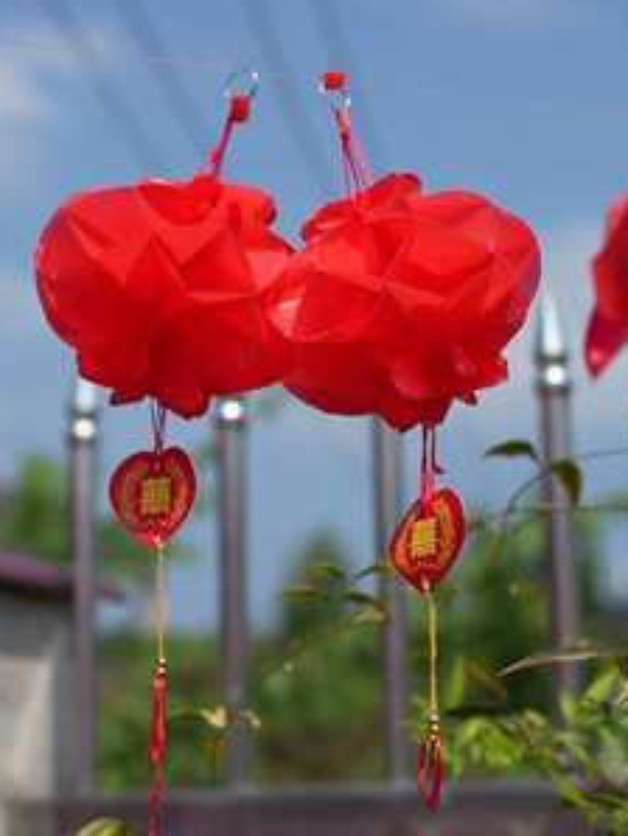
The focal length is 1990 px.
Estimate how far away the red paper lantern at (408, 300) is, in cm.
179.7
